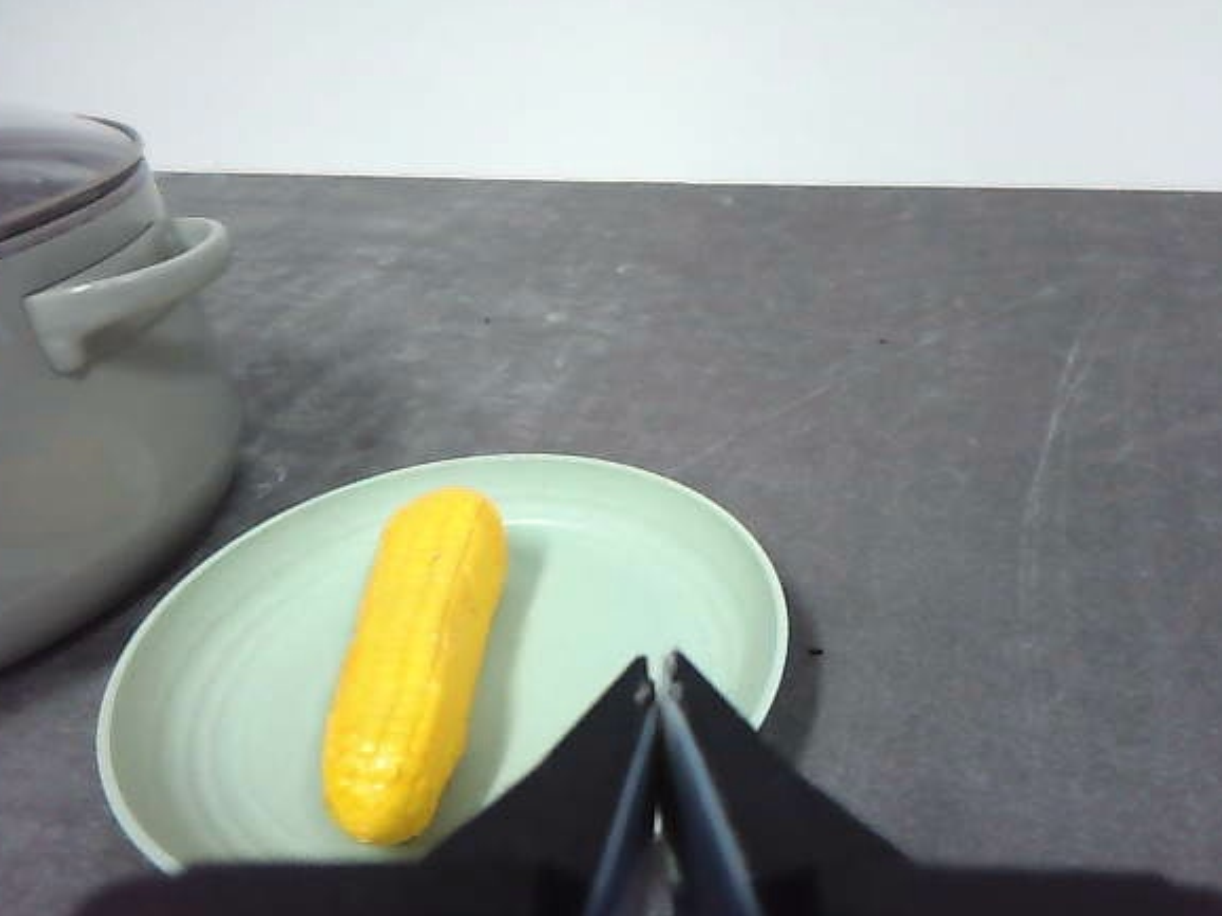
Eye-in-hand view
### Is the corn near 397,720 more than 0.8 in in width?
yes

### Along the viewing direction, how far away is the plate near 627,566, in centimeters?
about 34.0 cm

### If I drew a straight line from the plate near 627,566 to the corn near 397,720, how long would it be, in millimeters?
about 115 mm

